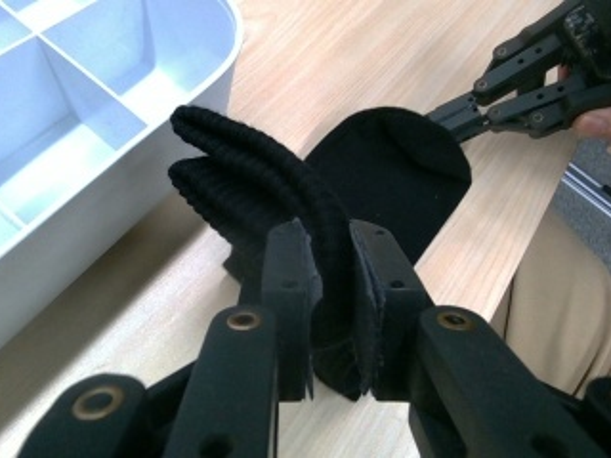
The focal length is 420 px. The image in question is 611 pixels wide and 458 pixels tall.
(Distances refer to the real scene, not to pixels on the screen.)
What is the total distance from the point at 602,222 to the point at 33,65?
1382 millimetres

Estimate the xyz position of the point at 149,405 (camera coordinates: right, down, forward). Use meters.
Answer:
(-0.023, 0.026, 0.059)

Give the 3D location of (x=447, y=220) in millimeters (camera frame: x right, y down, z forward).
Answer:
(88, -5, 261)

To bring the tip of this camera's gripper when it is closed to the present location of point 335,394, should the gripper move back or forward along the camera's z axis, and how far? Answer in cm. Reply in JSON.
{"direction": "forward", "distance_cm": 9.5}

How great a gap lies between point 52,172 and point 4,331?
0.276 ft

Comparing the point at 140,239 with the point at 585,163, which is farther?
the point at 585,163

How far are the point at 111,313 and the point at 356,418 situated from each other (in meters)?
0.130

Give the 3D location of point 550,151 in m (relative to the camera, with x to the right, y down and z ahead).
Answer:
(0.181, -0.057, 0.314)

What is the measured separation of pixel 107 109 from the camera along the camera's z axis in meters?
0.183

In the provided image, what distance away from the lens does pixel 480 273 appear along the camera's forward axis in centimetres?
26.1

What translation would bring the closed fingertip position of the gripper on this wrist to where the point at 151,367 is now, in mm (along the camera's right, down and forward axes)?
(-76, 57, 74)

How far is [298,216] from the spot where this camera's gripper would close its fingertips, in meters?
0.013

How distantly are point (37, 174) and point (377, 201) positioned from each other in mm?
184

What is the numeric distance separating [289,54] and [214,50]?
0.093 m

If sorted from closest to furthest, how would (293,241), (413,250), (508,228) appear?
(293,241) → (413,250) → (508,228)

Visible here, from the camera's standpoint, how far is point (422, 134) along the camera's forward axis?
0.250 meters

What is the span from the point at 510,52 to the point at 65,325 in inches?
11.11

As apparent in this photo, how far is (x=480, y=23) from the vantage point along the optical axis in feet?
1.149

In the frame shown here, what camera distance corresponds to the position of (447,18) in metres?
0.341

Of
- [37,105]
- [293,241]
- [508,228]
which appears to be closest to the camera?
[293,241]

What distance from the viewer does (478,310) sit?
25.1cm

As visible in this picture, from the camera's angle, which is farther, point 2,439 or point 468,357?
point 2,439

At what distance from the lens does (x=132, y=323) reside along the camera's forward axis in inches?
7.58

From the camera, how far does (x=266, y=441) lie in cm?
4.8

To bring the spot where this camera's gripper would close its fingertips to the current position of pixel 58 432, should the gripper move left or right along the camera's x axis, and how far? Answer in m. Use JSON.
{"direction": "left", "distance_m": 0.035}

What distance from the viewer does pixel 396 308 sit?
0.077 meters
